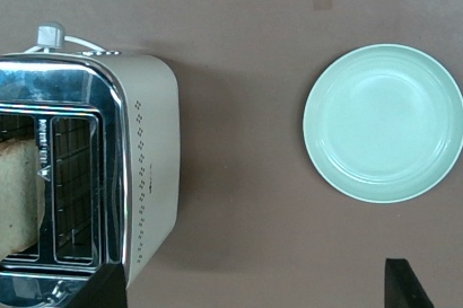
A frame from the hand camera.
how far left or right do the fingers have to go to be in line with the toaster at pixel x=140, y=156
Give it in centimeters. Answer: Left 13.2 centimetres
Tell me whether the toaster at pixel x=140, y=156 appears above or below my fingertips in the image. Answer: Above
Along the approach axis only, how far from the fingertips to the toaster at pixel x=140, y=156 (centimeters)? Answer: Approximately 26.1 centimetres
